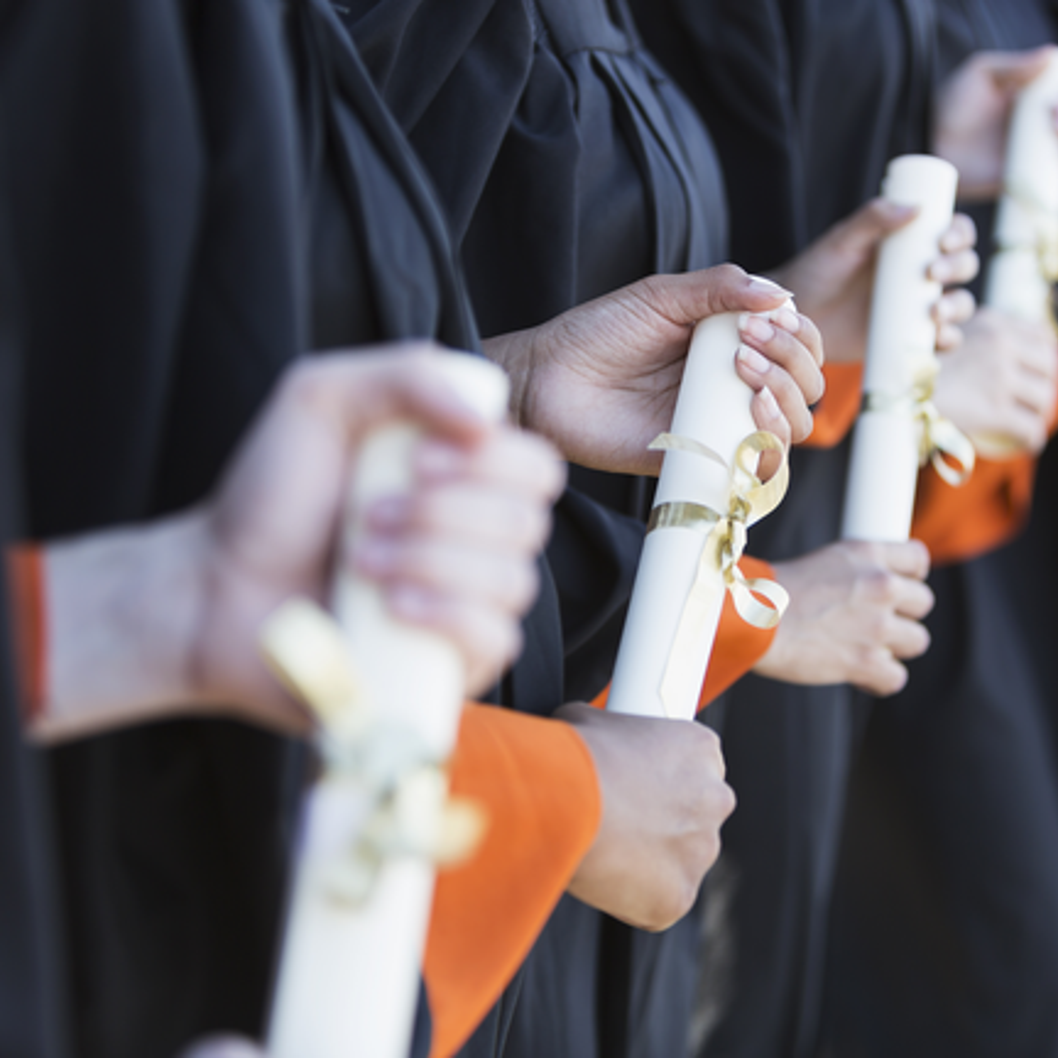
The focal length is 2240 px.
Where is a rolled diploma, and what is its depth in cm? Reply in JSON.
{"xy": [684, 544], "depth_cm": 110.6}
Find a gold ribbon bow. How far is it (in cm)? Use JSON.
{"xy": [366, 760], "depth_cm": 92.4}
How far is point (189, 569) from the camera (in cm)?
93.9
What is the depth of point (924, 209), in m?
1.28
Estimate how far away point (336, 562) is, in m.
0.93
